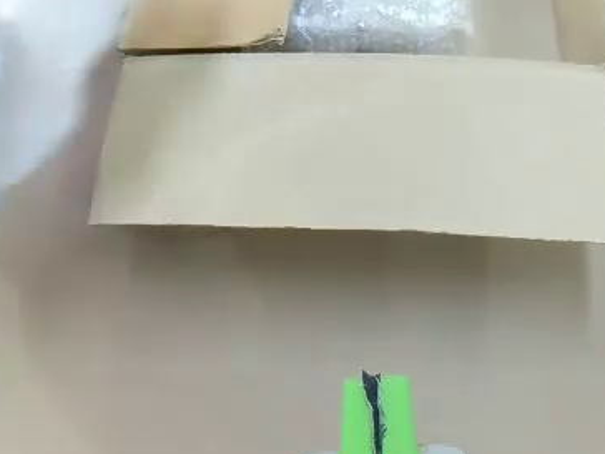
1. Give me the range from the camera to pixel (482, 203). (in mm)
345 millimeters.
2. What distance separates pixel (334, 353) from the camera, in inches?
16.8 inches.
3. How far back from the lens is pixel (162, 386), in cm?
43.3 centimeters.
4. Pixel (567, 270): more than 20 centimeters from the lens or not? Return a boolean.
True
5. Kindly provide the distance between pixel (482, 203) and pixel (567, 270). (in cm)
13.2 centimeters.
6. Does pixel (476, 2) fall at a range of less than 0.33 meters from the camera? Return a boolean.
False
